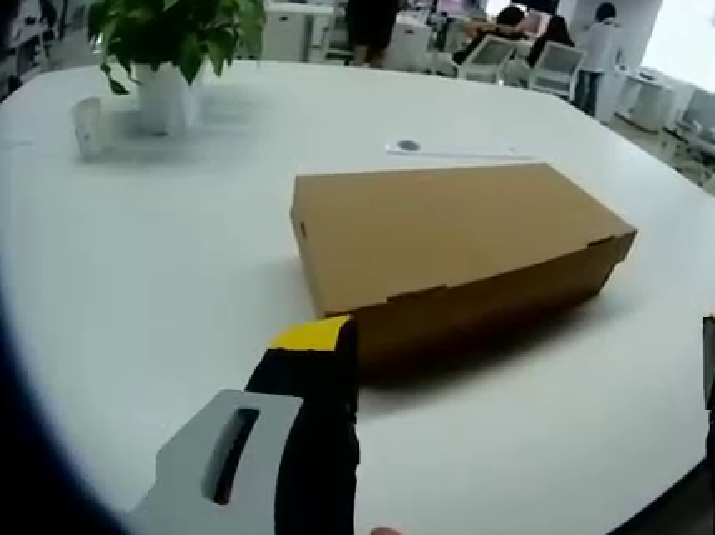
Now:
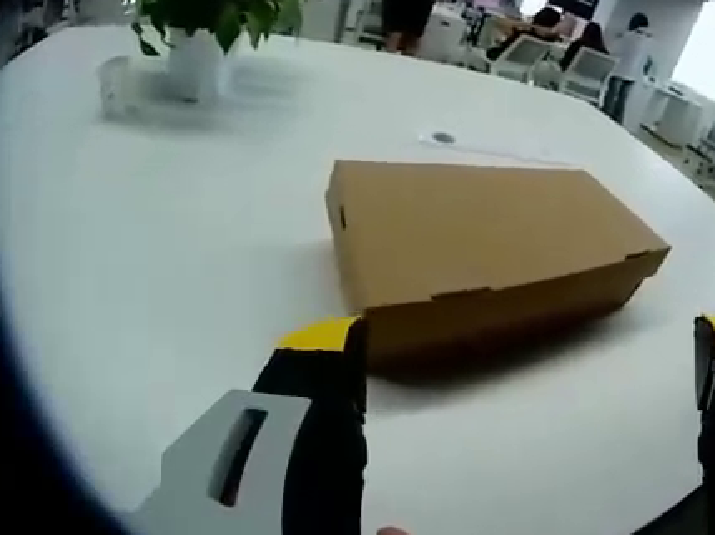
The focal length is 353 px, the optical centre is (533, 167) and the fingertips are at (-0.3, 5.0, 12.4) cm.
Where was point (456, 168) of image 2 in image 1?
[418, 173]
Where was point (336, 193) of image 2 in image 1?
[299, 209]
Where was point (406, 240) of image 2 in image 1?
[365, 246]
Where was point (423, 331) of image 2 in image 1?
[388, 333]
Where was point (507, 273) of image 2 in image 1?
[467, 269]
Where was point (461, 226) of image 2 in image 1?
[421, 228]
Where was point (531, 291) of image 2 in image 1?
[495, 285]
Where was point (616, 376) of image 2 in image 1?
[595, 365]
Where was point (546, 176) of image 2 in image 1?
[507, 172]
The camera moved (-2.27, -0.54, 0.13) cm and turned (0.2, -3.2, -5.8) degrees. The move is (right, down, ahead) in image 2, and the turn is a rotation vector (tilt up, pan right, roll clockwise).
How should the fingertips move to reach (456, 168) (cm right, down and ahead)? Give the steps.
In image 1: (418, 173)
Lens distortion: too large to triangulate
Depth by eye: about 33.2 cm
Right of the camera: about -7.4 cm
Down from the camera: about 0.1 cm
Offset = (right, down, depth) - fingertips = (-7.4, 0.1, 33.2) - (-0.3, 5.0, 12.4) = (-7.1, -4.9, 20.8) cm
Between the fingers? no
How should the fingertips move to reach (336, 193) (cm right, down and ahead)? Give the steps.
In image 1: (299, 209)
Lens distortion: too large to triangulate
Depth by eye: about 23.8 cm
Right of the camera: about -15.0 cm
Down from the camera: about 2.0 cm
Offset = (right, down, depth) - fingertips = (-15.0, 2.0, 23.8) - (-0.3, 5.0, 12.4) = (-14.7, -3.0, 11.4) cm
Between the fingers? no
